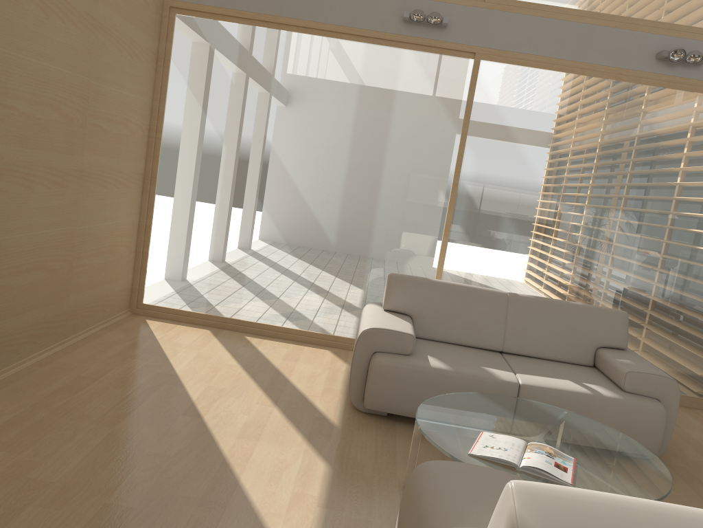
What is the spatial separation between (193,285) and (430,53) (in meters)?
2.85

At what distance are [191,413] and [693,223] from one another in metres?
4.26

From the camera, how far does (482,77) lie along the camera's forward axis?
5019 millimetres

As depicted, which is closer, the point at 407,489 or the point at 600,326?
the point at 407,489

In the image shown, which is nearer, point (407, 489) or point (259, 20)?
point (407, 489)

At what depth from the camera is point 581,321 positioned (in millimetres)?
4372

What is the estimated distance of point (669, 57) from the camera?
4.83m

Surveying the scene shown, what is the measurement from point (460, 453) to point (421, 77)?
11.1 ft

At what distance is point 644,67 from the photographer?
4942 millimetres

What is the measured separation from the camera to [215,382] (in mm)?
4067

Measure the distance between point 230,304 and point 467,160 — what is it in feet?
7.89

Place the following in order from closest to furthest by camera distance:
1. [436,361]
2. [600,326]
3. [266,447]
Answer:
[266,447] → [436,361] → [600,326]

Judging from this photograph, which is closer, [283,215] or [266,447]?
[266,447]

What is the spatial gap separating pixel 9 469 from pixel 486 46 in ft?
14.4

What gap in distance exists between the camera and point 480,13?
496cm

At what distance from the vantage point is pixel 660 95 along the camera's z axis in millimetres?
4963

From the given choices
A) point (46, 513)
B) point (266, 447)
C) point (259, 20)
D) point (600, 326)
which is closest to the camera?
point (46, 513)

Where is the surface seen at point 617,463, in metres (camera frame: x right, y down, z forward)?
(1.23, 0.92, 2.82)

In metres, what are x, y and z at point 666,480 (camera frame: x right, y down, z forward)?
(1.41, 0.97, 2.71)

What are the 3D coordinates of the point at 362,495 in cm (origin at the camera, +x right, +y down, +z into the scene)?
(5, 110, 290)

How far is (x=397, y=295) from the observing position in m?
4.40

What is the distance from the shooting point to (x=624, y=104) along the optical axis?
16.4ft

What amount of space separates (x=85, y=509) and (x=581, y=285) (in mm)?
4170
